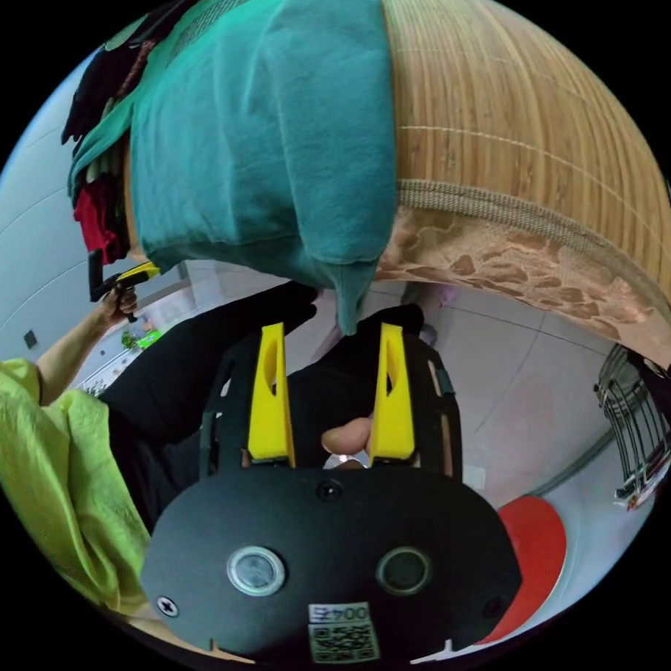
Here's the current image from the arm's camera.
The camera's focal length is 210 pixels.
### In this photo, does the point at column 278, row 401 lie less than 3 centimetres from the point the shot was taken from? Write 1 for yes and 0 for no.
0

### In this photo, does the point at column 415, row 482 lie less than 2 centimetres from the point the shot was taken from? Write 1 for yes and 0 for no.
0

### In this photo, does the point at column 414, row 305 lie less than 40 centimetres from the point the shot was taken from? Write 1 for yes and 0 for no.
0

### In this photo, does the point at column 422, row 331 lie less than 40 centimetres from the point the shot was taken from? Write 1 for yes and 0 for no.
0

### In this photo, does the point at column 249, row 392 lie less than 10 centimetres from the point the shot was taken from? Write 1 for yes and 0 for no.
1

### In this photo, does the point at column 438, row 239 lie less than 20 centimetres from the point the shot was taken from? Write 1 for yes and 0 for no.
1

